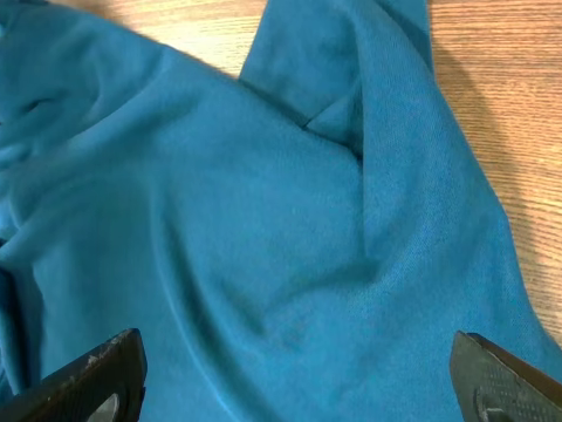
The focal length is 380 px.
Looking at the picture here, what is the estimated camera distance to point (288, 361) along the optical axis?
0.854 ft

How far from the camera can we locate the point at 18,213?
371 millimetres

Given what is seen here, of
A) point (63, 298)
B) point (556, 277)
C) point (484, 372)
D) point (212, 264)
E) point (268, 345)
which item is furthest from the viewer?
point (63, 298)

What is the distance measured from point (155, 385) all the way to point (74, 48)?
0.974 ft

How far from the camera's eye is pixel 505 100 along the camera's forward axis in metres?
0.209

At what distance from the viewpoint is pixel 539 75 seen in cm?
20.2

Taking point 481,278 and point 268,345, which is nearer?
point 481,278

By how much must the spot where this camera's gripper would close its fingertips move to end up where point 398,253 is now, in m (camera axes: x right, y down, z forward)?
(0.064, -0.009, 0.127)

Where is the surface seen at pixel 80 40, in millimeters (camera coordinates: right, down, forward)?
(-176, -150, 344)

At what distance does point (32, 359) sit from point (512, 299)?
1.316ft

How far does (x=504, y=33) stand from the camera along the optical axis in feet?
0.690

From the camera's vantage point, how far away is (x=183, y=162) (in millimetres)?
304

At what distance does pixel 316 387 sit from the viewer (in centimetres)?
25.1

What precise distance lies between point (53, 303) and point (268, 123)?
0.262m

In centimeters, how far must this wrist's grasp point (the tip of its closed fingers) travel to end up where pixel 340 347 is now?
16.3

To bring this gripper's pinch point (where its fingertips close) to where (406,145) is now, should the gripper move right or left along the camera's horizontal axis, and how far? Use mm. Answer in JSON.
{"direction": "right", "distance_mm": 65}

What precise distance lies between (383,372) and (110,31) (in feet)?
1.129

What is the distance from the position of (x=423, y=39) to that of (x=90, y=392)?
0.790 feet

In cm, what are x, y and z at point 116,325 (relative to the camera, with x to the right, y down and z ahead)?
(-13.7, 9.6, 32.7)

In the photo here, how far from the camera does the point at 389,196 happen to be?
21.7cm

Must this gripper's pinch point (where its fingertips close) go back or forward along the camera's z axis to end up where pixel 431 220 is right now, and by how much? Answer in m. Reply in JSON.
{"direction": "forward", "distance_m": 0.112}

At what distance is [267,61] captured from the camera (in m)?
0.271

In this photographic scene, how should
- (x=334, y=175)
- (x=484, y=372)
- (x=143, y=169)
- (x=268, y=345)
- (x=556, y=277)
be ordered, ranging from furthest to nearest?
(x=143, y=169) → (x=268, y=345) → (x=334, y=175) → (x=556, y=277) → (x=484, y=372)

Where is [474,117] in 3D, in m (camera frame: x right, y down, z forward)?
(0.114, -0.055, 0.215)

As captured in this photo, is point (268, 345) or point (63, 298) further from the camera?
point (63, 298)

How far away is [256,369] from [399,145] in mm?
181
